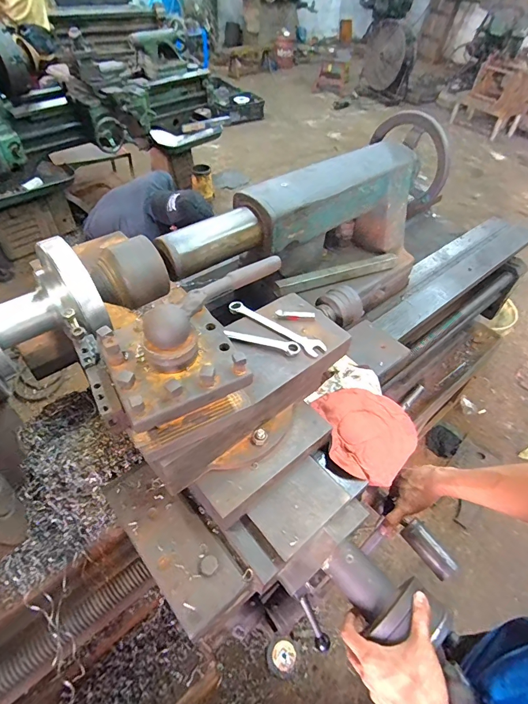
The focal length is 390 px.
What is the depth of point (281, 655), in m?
1.140
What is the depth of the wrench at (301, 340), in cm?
59.9
